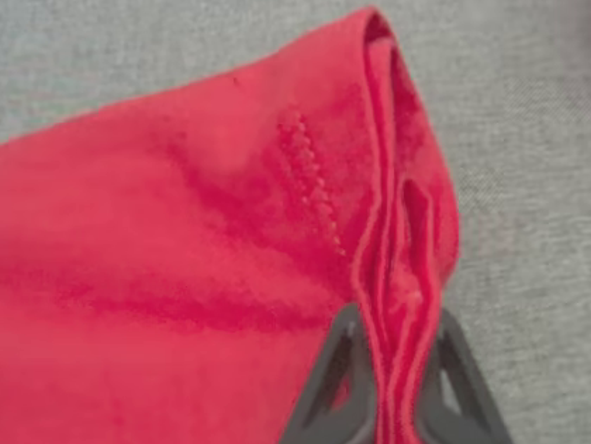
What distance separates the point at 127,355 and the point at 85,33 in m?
0.115

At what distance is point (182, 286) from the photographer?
12.6cm

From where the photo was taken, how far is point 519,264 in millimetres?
139

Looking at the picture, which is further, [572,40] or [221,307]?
[572,40]

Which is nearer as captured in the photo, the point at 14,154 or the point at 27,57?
the point at 14,154

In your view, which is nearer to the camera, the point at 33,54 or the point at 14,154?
the point at 14,154

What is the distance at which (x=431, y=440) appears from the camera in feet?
0.243

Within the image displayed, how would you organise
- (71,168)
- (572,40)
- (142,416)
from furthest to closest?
(572,40)
(71,168)
(142,416)

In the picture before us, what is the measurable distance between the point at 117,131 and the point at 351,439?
94 millimetres

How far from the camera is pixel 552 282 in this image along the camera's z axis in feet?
0.444

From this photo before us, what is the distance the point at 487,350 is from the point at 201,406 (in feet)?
0.178

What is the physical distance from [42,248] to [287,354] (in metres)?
0.050

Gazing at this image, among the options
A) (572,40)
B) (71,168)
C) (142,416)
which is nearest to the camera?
(142,416)

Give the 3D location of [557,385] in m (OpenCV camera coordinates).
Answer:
(0.049, 0.030, 0.123)

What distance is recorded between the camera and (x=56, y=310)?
0.129m

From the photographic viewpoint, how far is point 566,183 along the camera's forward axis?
0.150m

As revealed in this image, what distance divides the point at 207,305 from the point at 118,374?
0.062ft

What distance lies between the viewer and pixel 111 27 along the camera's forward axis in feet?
0.669

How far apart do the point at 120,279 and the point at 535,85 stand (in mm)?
109

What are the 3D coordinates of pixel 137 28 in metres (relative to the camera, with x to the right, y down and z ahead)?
(-0.043, -0.053, 0.202)

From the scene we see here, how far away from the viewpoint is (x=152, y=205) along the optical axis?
0.445 ft

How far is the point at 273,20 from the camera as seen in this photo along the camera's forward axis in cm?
19.8

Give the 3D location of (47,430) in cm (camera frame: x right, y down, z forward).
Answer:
(-4.0, 3.4, 11.5)
